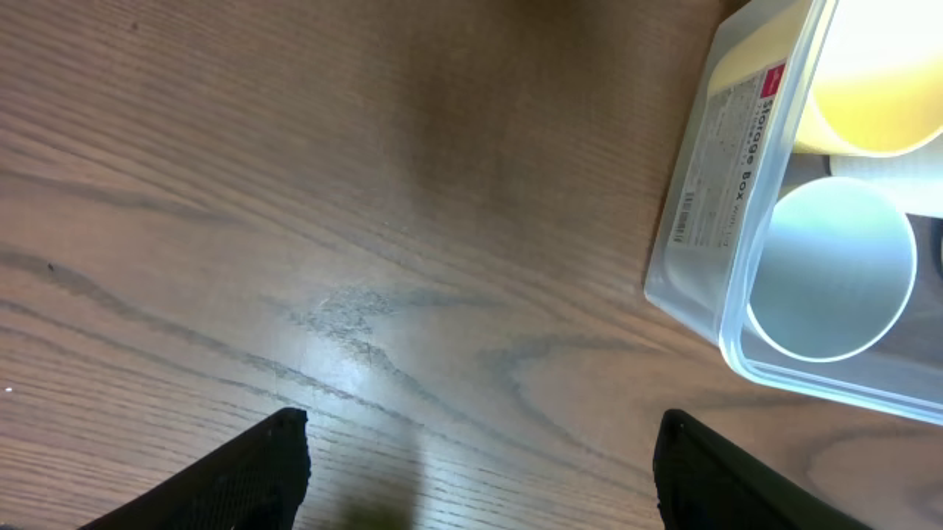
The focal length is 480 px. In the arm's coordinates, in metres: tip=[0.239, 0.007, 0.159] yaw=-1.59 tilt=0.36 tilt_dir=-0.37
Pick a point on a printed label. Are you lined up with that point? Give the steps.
Printed label: at (724, 147)
Going straight down, the gripper lands at: (433, 291)
Offset right in the image: about 0.126 m
Offset up in the image: about 0.073 m
Image right, in the arm's axes = (cos(yaw), sin(yaw)) = (cos(-1.59), sin(-1.59)) = (-0.019, -1.000)
Image up, in the arm's axes = (-sin(yaw), cos(yaw)) = (1.000, -0.019)
Move = offset right * image right + offset up * image up = 0.126 * (-0.019, -1.000) + 0.073 * (1.000, -0.019) = (0.071, -0.127) m
Target = tip + move = (0.239, 0.007) + (0.071, -0.127) = (0.310, -0.120) m
Distance to move = sqrt(0.071^2 + (-0.127)^2) = 0.145 m
Lined up (within 0.02 m)? 0.145 >= 0.02, so no
